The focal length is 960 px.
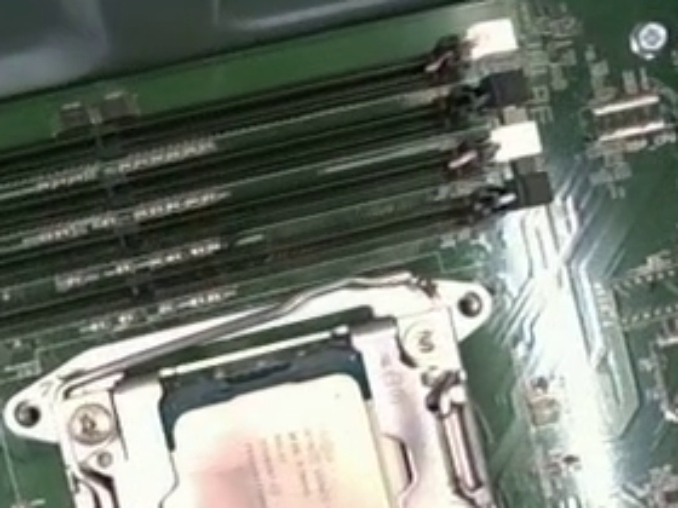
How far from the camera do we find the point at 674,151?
21.7cm

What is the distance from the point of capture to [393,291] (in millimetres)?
202

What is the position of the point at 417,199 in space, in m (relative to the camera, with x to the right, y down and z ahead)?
(0.016, -0.011, 0.205)

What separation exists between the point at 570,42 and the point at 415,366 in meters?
0.079

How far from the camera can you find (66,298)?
0.637ft

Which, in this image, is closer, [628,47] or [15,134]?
[15,134]

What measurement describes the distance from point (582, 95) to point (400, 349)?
69 millimetres

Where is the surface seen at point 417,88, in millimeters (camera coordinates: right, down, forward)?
(16, -34, 206)

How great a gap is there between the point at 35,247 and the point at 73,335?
1.9 cm

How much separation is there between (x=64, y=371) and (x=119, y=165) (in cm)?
4.4

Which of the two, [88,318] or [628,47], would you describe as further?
[628,47]

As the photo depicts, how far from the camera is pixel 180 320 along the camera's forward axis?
0.198m

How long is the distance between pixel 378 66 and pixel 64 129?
0.218 feet

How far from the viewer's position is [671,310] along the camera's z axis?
0.213 metres

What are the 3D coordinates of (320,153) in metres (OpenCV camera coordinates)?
(-0.004, -0.020, 0.203)

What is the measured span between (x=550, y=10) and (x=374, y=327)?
0.261ft

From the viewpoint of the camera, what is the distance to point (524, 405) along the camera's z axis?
0.678 ft

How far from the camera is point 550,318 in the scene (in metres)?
0.209

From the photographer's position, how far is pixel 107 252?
0.196 m

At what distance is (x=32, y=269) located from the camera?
19.3 centimetres
